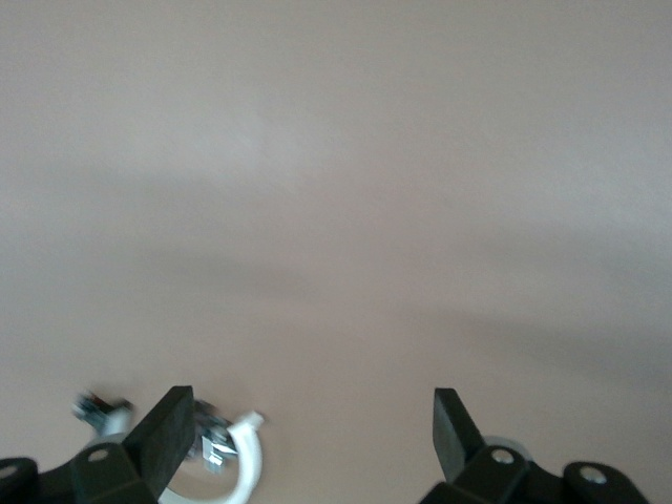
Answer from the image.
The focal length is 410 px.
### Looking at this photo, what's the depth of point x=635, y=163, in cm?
35.2 cm

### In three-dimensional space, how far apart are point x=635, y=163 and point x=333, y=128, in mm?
272 mm

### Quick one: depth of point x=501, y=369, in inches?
15.8 in

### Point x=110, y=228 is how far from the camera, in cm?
45.6 cm

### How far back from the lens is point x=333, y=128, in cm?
39.5 cm

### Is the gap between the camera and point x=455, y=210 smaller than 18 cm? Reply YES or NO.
NO

